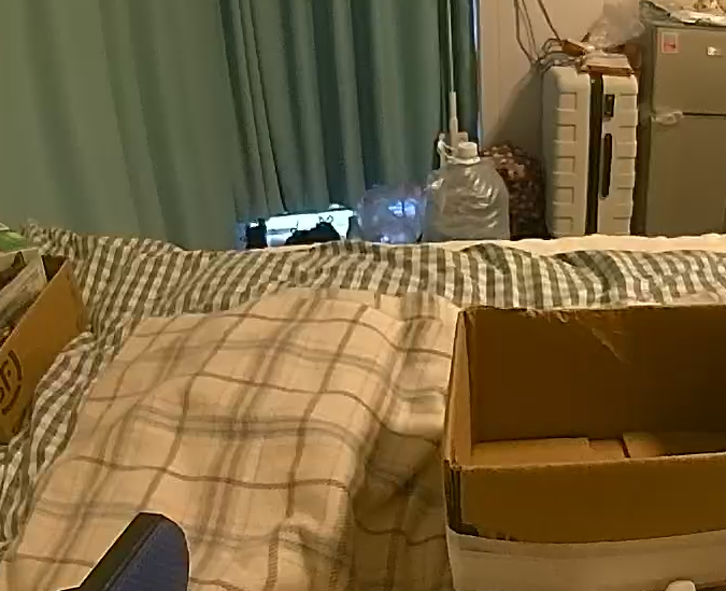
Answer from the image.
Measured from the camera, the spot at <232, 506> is 0.417 m away.
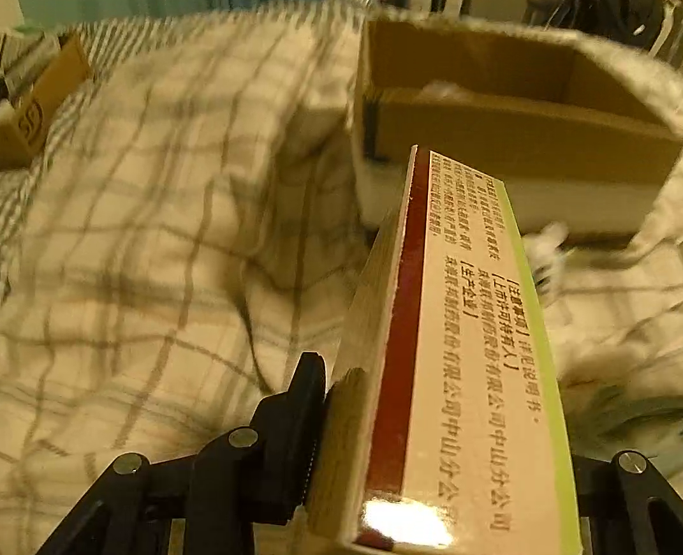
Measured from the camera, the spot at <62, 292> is 0.218 m away.
